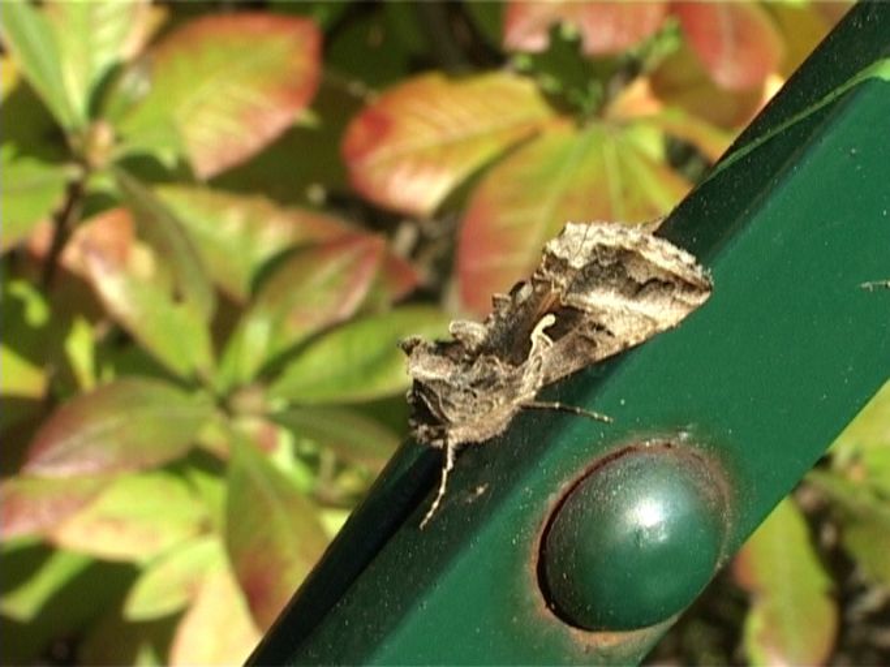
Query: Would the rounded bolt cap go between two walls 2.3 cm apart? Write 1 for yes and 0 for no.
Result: 1
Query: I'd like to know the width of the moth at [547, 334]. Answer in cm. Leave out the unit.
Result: 1.0
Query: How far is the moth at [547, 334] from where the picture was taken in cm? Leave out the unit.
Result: 14.0
